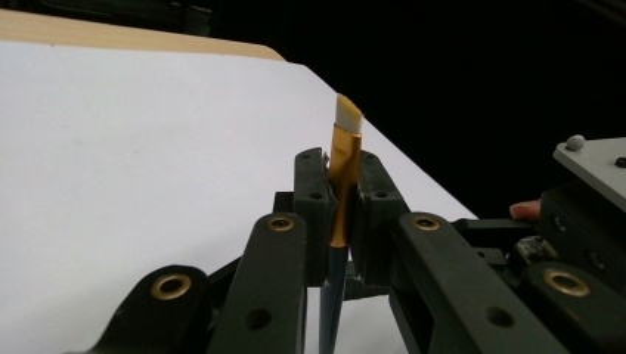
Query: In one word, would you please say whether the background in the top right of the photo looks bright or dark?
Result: Dark
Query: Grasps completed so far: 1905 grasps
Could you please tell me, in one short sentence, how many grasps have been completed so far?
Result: So far, 1905 grasps have been completed.
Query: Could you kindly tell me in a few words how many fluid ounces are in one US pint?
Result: 16 US fluid ounces
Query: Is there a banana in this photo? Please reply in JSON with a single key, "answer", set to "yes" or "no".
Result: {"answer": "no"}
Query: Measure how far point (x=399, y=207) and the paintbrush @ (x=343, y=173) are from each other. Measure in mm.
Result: I'd say 19 millimetres.
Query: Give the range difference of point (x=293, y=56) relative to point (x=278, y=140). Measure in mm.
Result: Around 1032 millimetres, I think.
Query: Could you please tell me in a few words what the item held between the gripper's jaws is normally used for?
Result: Applying paint
